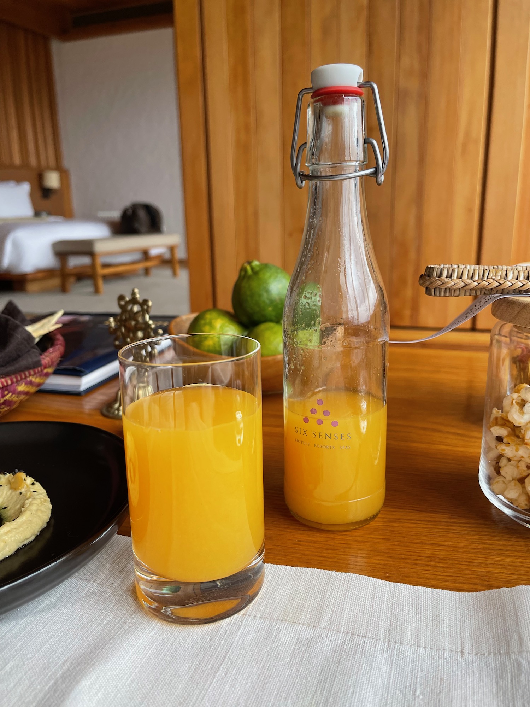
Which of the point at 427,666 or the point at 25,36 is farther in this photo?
the point at 25,36

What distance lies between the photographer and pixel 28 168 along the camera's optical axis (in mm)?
7363

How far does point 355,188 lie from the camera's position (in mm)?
445

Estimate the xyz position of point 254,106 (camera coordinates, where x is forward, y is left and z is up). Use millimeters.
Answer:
(1562, 31, 718)

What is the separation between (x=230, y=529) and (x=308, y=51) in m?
1.48

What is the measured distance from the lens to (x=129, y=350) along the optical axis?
0.39 metres

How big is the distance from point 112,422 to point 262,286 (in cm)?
30

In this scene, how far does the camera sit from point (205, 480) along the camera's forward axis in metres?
0.37

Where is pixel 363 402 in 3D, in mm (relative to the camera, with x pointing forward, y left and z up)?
(473, -87, -43)

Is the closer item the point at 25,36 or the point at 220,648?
the point at 220,648

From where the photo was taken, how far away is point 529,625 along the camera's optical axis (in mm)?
346

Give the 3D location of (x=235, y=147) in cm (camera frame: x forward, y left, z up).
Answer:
(161, 9, 61)

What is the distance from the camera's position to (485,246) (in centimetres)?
146

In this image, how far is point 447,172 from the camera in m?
1.45

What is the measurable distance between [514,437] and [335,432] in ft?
0.50

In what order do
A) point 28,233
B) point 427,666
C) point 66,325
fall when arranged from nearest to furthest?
point 427,666, point 66,325, point 28,233

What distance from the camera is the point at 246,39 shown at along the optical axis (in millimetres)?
1521

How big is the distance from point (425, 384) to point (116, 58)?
321 inches

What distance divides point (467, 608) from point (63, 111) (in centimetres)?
898

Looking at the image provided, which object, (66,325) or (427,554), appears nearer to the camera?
(427,554)

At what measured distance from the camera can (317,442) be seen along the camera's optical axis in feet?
1.51

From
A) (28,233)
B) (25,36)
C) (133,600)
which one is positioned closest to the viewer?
(133,600)

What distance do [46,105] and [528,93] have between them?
7.90 meters
